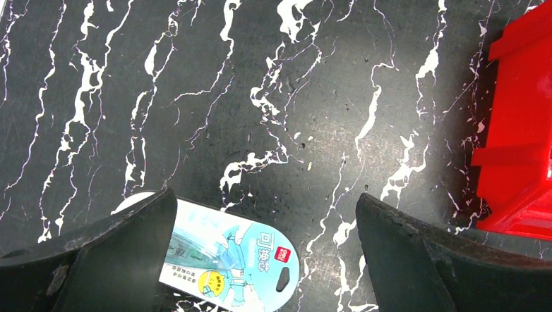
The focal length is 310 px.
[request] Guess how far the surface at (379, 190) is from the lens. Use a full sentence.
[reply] The z-distance from the camera to the surface at (379, 190) is 25.9 centimeters.
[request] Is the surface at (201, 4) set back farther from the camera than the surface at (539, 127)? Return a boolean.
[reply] true
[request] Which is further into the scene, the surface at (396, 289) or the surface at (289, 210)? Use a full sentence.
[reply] Given the surface at (396, 289) and the surface at (289, 210), the farther one from the lens is the surface at (289, 210).
